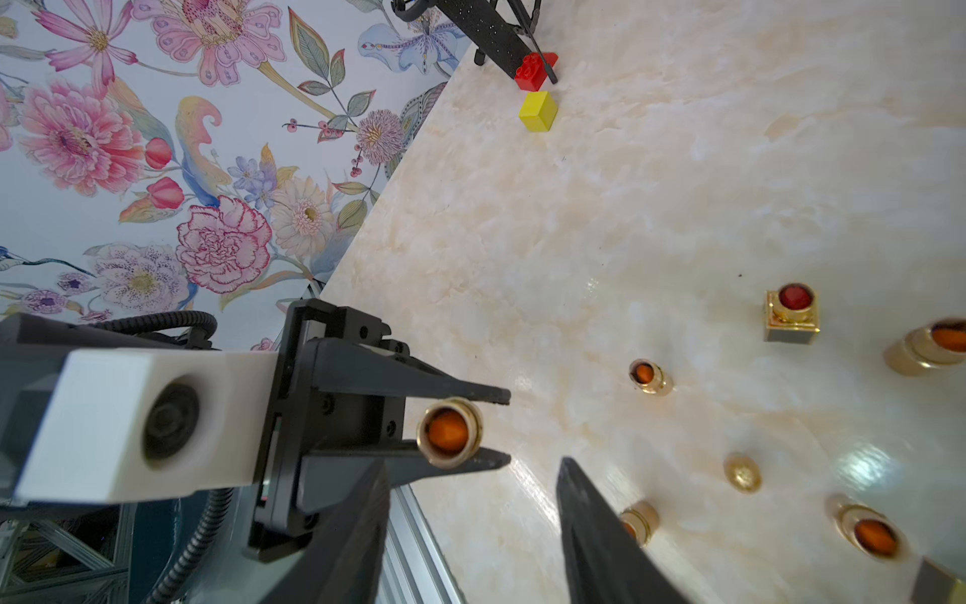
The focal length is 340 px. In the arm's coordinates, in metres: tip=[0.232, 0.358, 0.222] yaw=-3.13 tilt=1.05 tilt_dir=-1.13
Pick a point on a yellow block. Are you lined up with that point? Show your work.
Yellow block: at (538, 111)
Where the gripper would land if it went straight down: (643, 471)
Offset right in the image: about -0.034 m
Offset up in the image: about 0.337 m
Image right, in the arm's axes = (cos(yaw), sin(yaw)) = (cos(-3.13), sin(-3.13)) = (-1.000, -0.012)
Image up, in the arm's axes = (-sin(yaw), cos(yaw)) = (0.012, -1.000)
Move = offset right * image right + offset up * image up = -0.034 * (-1.000, -0.012) + 0.337 * (0.012, -1.000) = (0.038, -0.337) m
New position = tip + move = (0.232, 0.358) + (0.038, -0.337) = (0.270, 0.021) m
Length of the move = sqrt(0.038^2 + (-0.337)^2) = 0.339 m
Lined up (within 0.02 m)? 0.339 >= 0.02, so no
